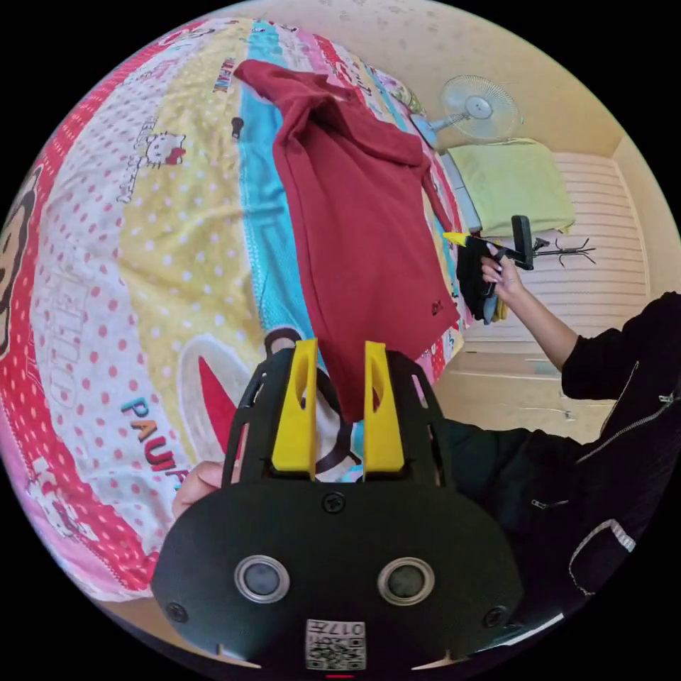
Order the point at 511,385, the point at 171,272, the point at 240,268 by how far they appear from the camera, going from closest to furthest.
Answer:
the point at 171,272, the point at 240,268, the point at 511,385

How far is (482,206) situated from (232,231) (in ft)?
7.350

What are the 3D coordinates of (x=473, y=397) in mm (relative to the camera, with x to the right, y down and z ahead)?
(1096, 414, 1444)

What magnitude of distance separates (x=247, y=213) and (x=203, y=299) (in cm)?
10.2

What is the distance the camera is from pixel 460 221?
0.851 meters

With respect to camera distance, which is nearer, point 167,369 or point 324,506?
point 324,506

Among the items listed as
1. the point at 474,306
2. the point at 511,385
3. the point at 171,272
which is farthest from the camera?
the point at 511,385

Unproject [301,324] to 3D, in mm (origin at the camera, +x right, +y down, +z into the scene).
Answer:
(-44, -25, 211)

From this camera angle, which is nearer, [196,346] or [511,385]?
[196,346]

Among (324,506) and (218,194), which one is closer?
(324,506)

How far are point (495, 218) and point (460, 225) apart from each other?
111.1 centimetres

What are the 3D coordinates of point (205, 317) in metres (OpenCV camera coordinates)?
(-0.113, -0.025, 0.142)

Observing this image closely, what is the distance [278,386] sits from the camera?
0.295ft

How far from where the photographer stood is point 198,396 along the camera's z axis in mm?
136

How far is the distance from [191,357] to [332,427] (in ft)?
0.549

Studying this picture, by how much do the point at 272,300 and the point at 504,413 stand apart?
165.3 centimetres

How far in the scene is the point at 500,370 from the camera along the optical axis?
5.292 ft

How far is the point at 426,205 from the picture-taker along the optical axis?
52.9 centimetres

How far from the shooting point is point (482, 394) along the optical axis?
1423 millimetres

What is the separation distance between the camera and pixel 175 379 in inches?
4.88

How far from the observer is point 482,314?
0.768 m

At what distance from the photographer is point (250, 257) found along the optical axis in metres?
0.170

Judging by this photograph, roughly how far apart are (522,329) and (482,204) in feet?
4.936
